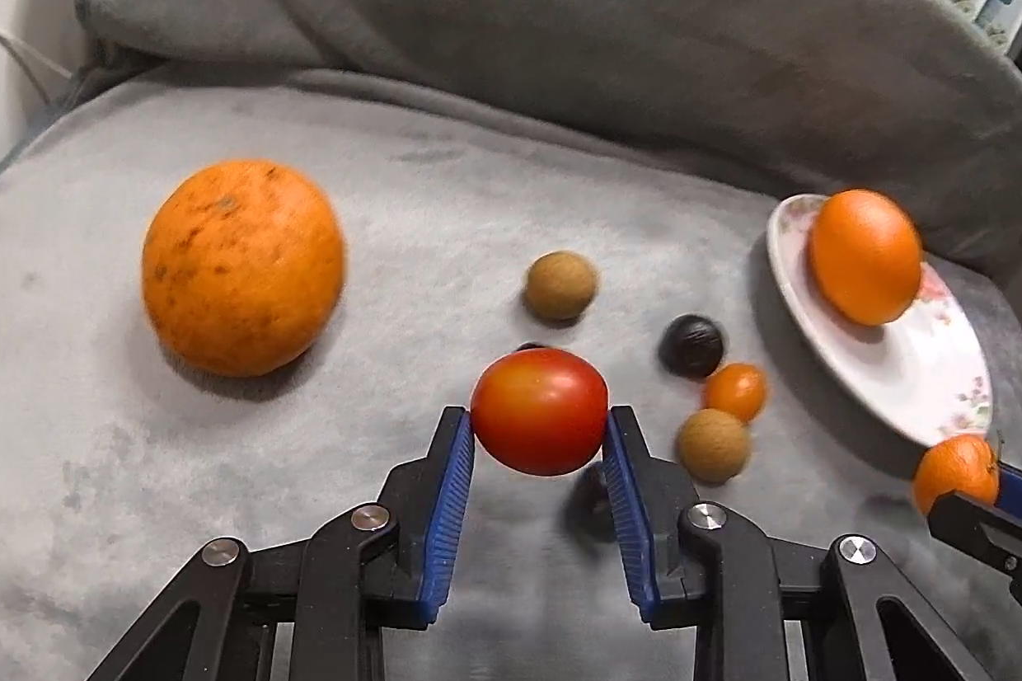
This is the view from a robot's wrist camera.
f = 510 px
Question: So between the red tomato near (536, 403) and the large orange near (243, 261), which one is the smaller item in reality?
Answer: The red tomato

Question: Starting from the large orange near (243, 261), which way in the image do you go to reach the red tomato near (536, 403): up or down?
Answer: Down

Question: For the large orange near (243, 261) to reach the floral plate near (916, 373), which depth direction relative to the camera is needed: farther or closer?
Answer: Farther

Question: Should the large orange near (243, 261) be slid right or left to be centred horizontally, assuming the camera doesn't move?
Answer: Right

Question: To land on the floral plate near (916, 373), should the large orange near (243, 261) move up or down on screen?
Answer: Down

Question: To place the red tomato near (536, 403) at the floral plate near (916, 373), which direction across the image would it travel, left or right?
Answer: Right

